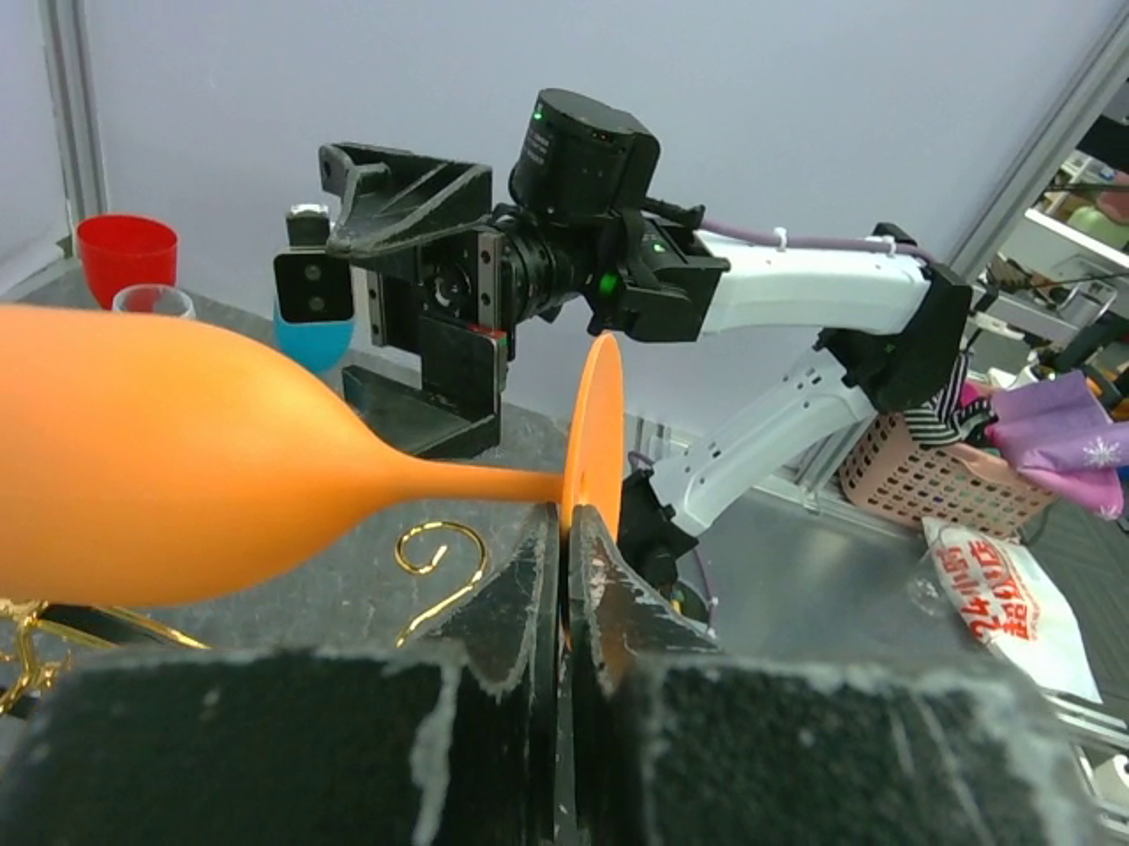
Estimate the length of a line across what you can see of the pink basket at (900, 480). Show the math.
Actual size ≈ 24.6 cm
Opposite edges: (850, 450), (1027, 521)
Apparent size = √((1027 − 850)² + (521 − 450)²) = 191 px
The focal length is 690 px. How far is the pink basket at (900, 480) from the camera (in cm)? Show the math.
Depth = focal length × actual size ÷ apparent size = 690 × 24.6 ÷ 191 = 88.9 cm
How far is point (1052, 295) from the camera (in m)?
0.900
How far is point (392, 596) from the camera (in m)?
0.636
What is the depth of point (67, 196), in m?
0.856
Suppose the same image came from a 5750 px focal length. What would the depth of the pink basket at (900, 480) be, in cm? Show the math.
Depth = focal length × actual size ÷ apparent size = 5750 × 24.6 ÷ 191 = 740.6 cm
